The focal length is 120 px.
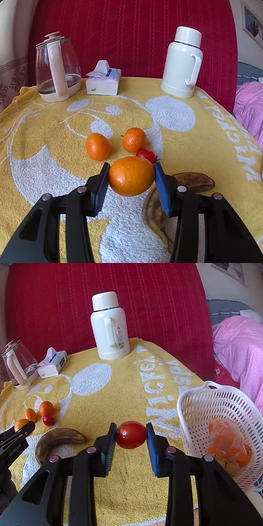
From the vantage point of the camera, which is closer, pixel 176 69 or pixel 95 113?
pixel 95 113

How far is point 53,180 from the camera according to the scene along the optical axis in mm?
143

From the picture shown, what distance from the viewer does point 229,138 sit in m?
0.242

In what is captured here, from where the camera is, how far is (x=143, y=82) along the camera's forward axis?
0.424 meters

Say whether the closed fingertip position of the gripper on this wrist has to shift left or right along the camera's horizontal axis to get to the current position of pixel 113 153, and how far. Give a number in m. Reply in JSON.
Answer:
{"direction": "left", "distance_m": 0.029}

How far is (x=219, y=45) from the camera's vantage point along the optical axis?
63.9 cm

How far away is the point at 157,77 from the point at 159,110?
1.783 feet

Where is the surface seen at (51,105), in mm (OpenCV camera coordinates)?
(-222, -73, 289)

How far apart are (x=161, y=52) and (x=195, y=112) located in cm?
58.5

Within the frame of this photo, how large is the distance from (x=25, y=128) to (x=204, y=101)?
53.8cm

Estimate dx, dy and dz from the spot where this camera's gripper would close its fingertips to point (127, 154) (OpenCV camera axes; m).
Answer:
(-0.007, -0.001, 0.064)

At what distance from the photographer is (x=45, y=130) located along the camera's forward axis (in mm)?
210

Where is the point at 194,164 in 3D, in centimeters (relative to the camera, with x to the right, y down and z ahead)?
(10.7, 5.4, 18.6)

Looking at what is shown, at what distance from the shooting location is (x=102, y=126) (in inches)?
9.26

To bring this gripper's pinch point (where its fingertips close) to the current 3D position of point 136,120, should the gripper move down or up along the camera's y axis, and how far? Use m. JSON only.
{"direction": "up", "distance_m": 0.061}

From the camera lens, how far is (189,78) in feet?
1.082

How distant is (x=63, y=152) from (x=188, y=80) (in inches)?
14.84

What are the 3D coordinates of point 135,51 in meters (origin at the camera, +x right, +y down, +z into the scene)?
(0.024, -0.490, 0.649)

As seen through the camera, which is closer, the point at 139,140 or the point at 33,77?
the point at 139,140

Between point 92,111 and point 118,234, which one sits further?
point 92,111

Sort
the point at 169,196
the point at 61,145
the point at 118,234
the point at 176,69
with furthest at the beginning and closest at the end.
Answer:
the point at 176,69 > the point at 61,145 > the point at 118,234 > the point at 169,196

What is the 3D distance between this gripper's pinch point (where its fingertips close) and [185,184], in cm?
7.3

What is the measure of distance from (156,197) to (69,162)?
0.442 ft

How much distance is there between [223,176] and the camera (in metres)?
0.164

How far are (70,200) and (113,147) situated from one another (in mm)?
143

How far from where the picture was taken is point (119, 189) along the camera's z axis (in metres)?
0.094

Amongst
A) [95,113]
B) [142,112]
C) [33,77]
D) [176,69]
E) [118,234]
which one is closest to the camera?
[118,234]
